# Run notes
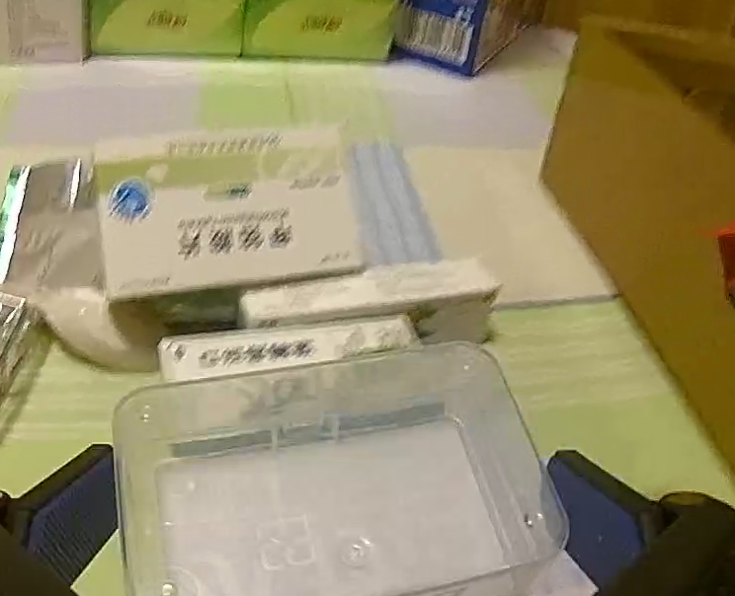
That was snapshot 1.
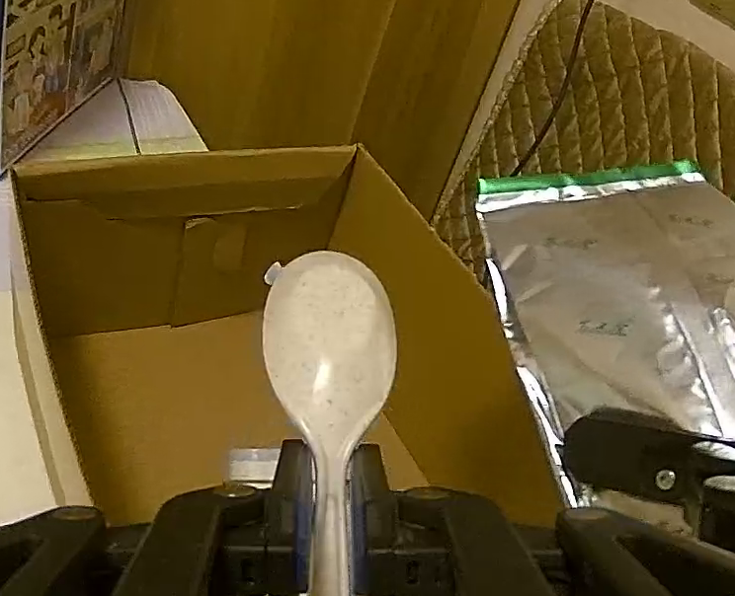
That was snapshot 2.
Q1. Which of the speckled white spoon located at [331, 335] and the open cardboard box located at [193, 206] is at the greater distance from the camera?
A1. The open cardboard box

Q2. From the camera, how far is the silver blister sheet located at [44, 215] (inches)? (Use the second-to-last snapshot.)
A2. 13.6 in

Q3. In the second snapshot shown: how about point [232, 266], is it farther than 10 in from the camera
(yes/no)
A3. Yes

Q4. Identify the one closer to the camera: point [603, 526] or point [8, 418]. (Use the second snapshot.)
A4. Point [603, 526]

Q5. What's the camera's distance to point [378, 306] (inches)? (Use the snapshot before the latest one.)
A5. 13.5 in

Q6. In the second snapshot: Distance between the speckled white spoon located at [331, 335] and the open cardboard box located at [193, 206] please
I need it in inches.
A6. 10.3 in

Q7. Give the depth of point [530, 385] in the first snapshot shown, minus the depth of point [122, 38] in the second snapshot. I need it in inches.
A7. -11.6 in

